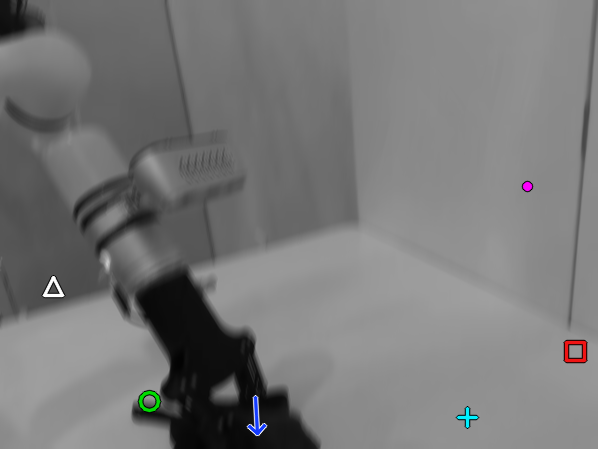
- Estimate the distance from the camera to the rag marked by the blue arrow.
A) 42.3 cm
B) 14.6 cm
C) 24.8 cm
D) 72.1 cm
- A
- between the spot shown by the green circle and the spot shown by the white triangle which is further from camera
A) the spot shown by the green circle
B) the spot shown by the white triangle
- B
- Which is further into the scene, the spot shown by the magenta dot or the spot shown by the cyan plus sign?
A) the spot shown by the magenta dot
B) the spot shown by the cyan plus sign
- A
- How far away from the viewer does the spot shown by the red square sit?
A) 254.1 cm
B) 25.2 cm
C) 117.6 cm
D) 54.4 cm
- D
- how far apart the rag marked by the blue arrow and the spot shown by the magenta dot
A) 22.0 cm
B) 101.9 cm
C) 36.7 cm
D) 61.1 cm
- C
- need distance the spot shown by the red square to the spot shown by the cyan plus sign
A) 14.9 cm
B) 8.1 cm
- A
